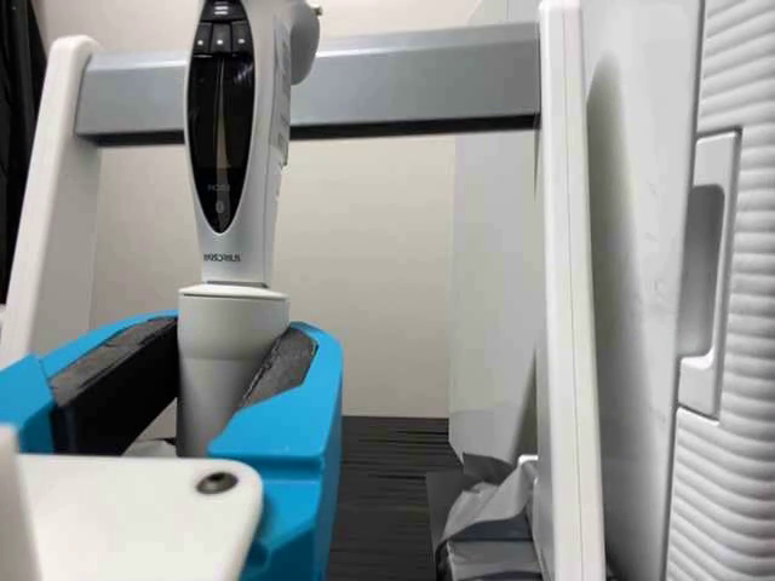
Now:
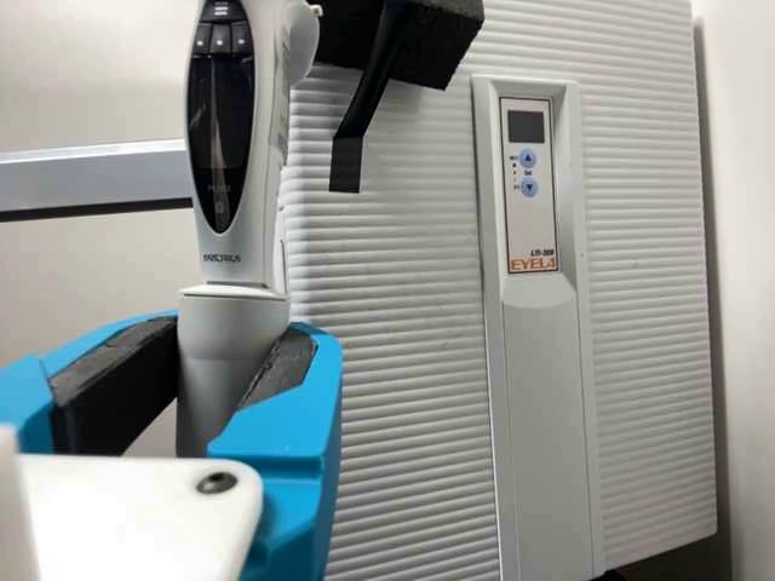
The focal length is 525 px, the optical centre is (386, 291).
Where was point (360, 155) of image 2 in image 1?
out of view
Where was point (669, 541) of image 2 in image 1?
out of view
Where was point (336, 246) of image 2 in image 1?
out of view
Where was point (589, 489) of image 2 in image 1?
out of view
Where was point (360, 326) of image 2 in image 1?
out of view
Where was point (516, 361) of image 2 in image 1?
out of view
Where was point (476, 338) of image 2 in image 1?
out of view
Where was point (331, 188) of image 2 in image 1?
out of view
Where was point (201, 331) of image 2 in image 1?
moved
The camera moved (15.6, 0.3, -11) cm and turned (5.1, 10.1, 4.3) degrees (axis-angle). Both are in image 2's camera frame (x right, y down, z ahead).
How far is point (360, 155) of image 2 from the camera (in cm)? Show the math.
Same point in image 1: out of view, so can't triangulate
Depth by eye ≈ 33.0 cm
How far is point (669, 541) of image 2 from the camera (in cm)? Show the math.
Same point in image 1: out of view, so can't triangulate
Depth by eye ≈ 41.1 cm
